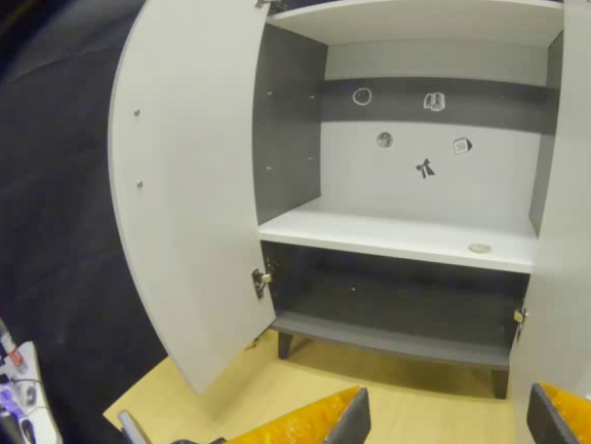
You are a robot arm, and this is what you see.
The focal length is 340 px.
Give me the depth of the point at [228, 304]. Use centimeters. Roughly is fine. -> 54 centimeters.
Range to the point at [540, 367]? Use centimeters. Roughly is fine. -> 25 centimeters.
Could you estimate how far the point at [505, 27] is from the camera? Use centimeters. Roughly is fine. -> 39 centimeters.
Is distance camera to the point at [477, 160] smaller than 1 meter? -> Yes.
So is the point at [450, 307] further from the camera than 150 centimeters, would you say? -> No.
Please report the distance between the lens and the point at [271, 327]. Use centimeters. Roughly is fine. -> 65 centimeters.
